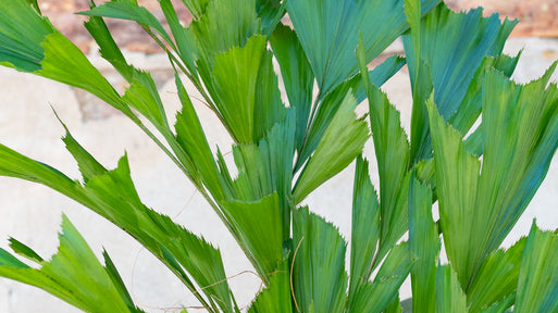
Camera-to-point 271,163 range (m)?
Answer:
1.23 meters.
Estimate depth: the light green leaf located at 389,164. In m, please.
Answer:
1.24 meters.
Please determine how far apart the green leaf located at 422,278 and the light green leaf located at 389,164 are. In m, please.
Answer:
0.12 meters.
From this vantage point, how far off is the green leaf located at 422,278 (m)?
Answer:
1.21 meters.
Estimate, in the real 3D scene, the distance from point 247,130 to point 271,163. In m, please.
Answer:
0.05 meters.
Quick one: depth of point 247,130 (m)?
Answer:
1.25 meters.
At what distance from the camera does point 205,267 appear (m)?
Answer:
1.24 meters.
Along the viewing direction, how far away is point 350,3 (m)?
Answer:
1.31 meters.
